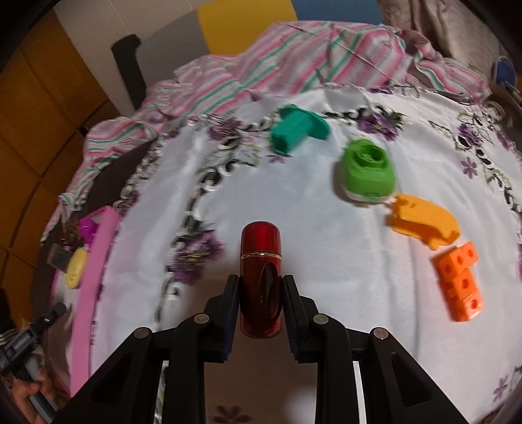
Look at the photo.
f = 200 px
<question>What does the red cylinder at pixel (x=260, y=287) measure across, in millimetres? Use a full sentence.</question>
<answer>The red cylinder at pixel (x=260, y=287) is roughly 22 millimeters across.</answer>
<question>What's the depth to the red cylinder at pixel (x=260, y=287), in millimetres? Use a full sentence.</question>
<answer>In camera coordinates, the red cylinder at pixel (x=260, y=287) has a depth of 108 millimeters.</answer>
